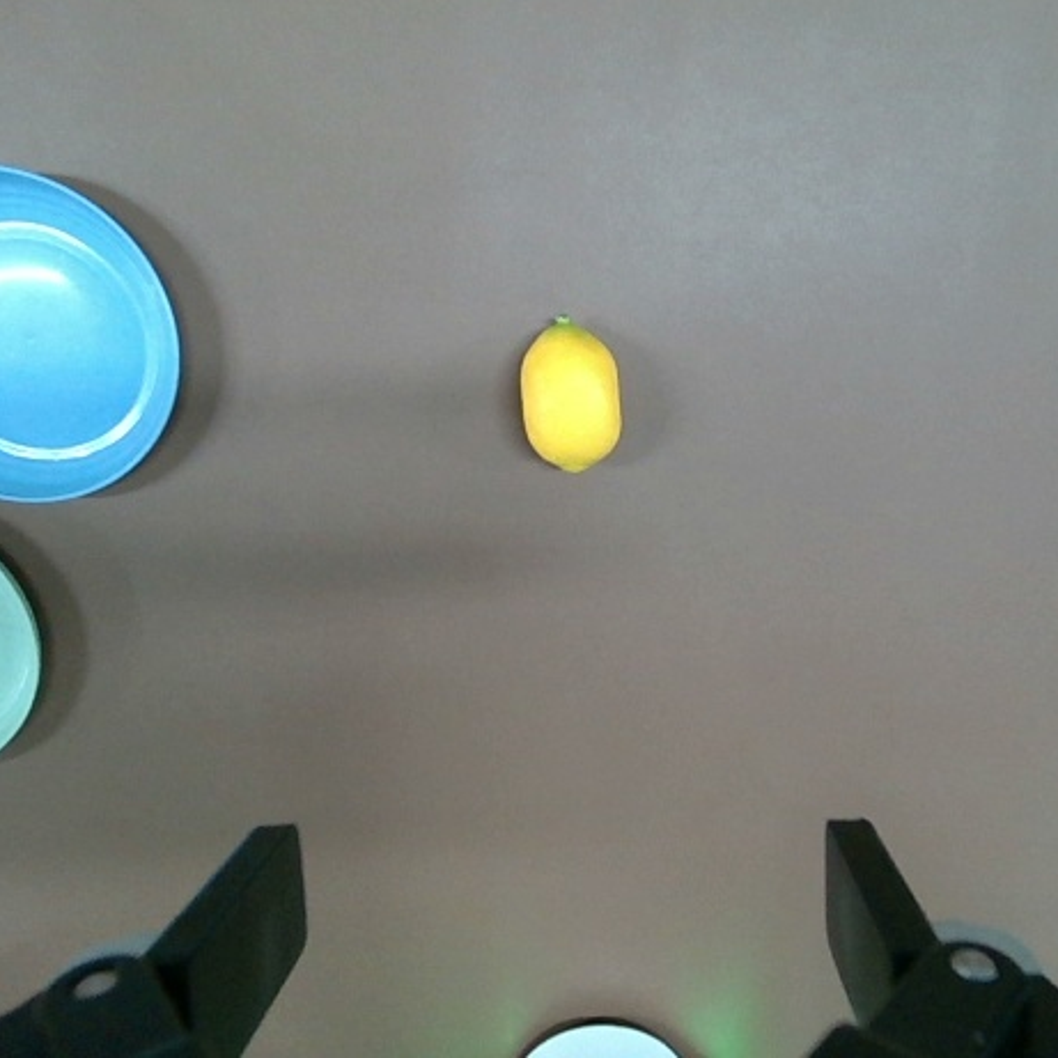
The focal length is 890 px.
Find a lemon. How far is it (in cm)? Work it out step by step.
Position in the image: (570, 400)
Opposite edges: (571, 320), (571, 471)
Size in the image = 471 - 320 = 151 px
Physical size: about 9.2 cm
Distance from the camera = focal length * physical size / size in the image = 890 * 9.2 / 151 = 54.2 cm
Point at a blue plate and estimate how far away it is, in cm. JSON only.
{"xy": [24, 336], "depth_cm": 53.9}
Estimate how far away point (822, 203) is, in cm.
54.8
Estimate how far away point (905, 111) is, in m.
0.54
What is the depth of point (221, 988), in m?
0.12
